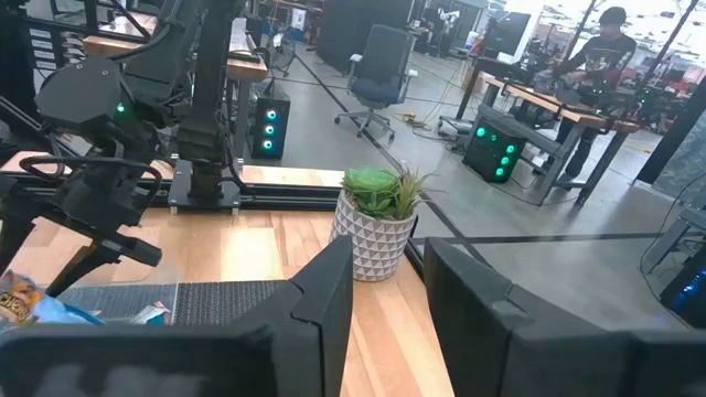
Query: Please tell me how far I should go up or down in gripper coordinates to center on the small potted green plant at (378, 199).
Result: down 14.1 cm
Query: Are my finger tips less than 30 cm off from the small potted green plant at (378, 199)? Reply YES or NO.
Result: NO
